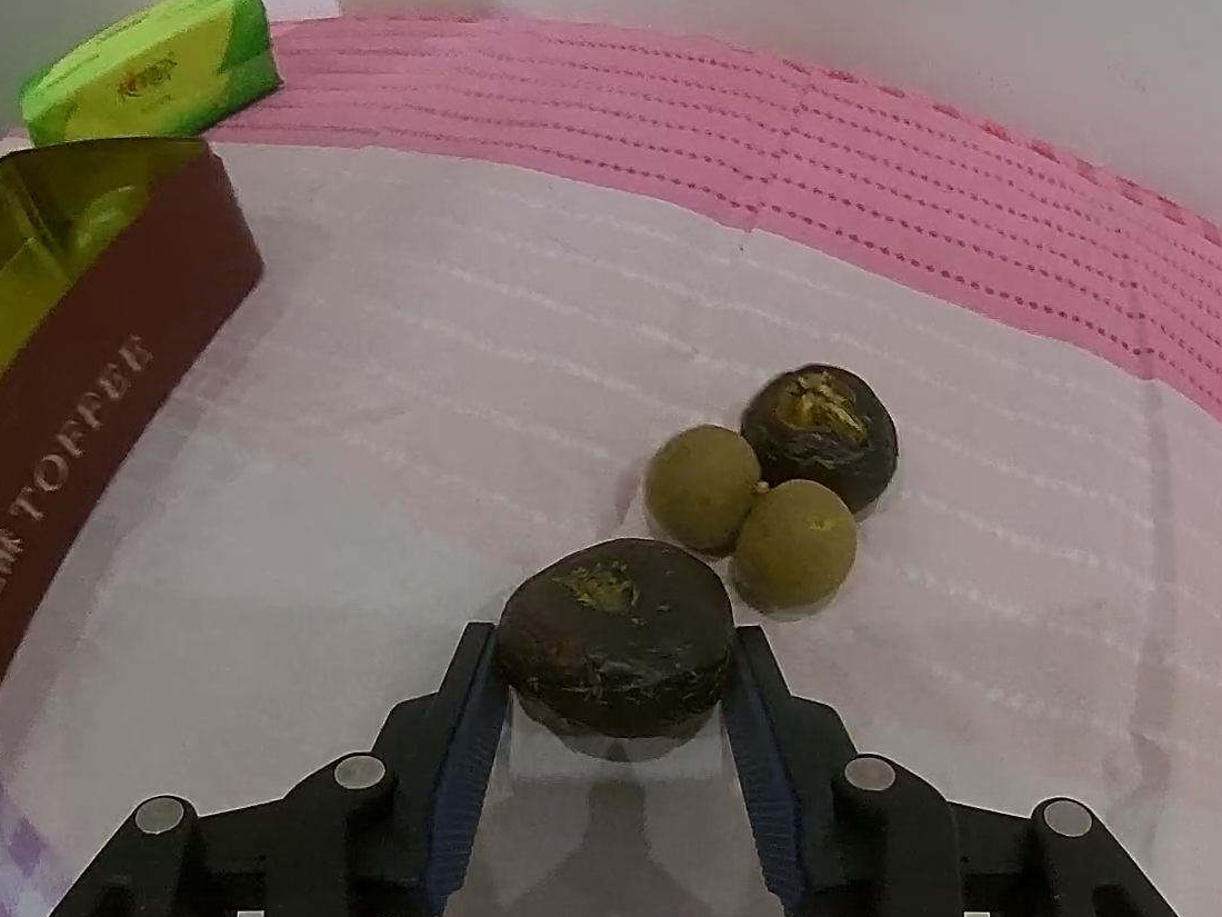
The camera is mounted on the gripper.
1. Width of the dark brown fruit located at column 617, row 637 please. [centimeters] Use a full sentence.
The dark brown fruit located at column 617, row 637 is roughly 3.8 centimeters across.
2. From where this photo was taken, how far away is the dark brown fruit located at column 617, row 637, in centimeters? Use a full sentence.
The photo places the dark brown fruit located at column 617, row 637 at a depth of 10.2 centimeters.
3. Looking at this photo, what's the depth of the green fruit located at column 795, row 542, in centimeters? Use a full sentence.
The distance between the camera and the green fruit located at column 795, row 542 comes out to 12.6 centimeters.
